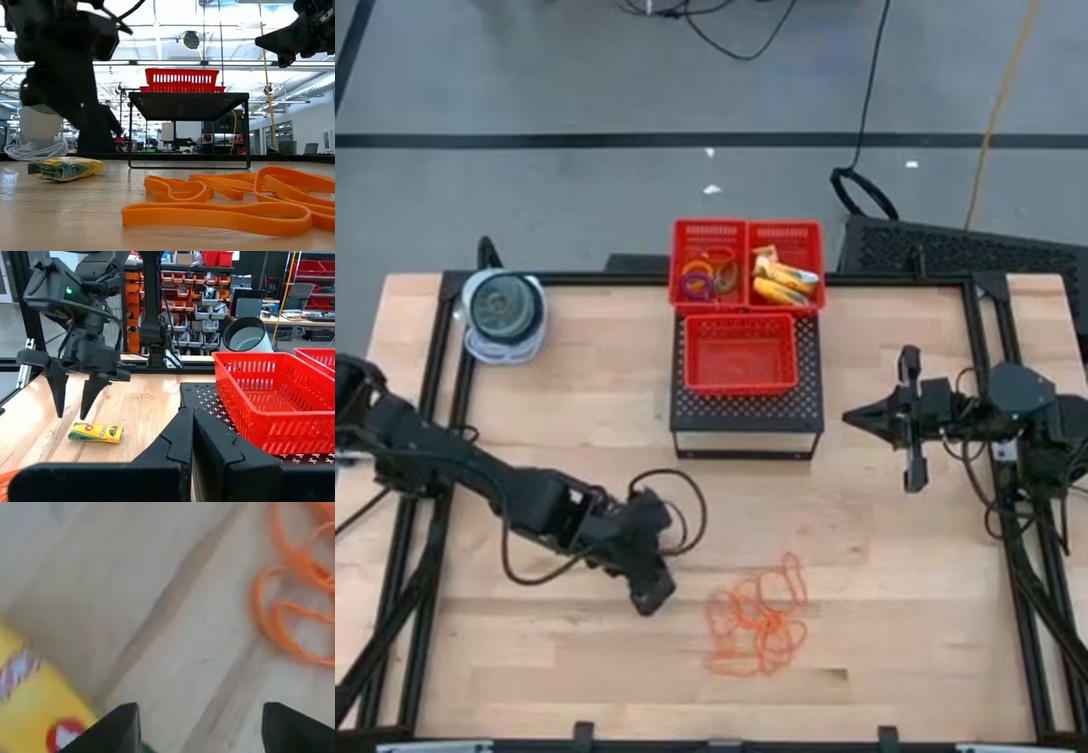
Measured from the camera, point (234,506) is 19.0 centimeters away.
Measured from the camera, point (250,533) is 19.2 centimeters away.
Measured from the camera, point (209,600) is 18.1 centimeters away.
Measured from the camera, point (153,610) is 17.1 centimeters away.
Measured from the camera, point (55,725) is 13.1 centimeters away.
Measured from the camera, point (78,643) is 15.7 centimeters away.
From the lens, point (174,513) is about 17.7 centimeters away.
